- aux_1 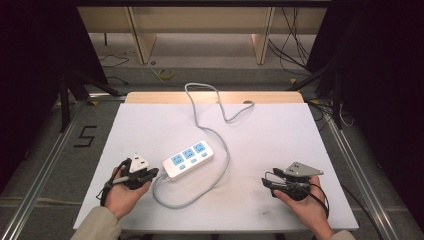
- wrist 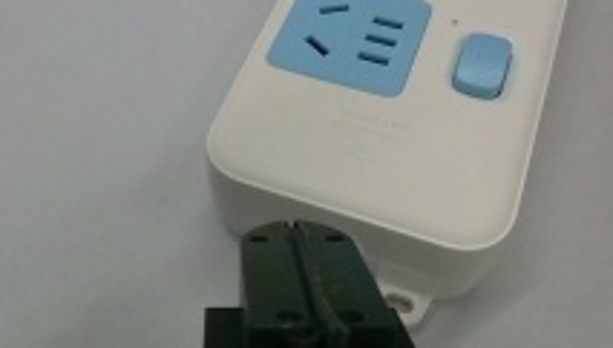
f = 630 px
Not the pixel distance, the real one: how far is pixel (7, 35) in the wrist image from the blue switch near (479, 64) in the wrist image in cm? Approx. 14.8 cm
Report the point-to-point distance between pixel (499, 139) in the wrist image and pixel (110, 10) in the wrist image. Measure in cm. Approx. 13.4 cm
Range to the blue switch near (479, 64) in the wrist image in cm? Approx. 15.7 cm
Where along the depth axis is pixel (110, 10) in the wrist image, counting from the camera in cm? Approx. 20.9 cm
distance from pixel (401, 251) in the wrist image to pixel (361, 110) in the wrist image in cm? Approx. 3.4 cm
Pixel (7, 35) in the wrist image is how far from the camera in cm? Approx. 20.2 cm
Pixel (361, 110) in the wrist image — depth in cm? Approx. 15.0 cm
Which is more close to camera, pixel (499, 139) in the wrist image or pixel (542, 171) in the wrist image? Pixel (499, 139) in the wrist image
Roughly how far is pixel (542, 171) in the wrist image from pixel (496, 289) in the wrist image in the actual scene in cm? Approx. 3.9 cm
